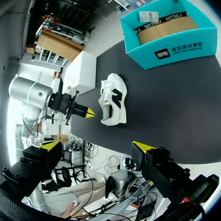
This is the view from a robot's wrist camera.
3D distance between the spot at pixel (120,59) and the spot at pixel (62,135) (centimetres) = 302
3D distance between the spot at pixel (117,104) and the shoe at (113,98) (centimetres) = 4
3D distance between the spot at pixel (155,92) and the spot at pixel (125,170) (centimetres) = 115
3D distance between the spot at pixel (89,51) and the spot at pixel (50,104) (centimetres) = 294
